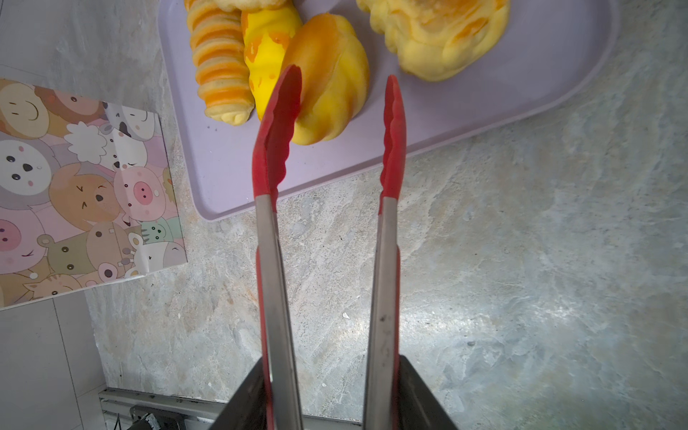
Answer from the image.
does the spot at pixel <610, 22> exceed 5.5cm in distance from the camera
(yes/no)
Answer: Yes.
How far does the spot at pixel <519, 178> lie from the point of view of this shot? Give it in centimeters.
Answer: The depth is 15.6cm.
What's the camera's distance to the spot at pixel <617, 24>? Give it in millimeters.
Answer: Looks like 121mm.
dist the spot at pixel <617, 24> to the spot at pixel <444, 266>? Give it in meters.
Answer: Estimated: 0.148m.
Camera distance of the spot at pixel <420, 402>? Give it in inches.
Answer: 2.6in from the camera.
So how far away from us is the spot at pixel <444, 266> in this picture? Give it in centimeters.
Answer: It's 18.4cm away.
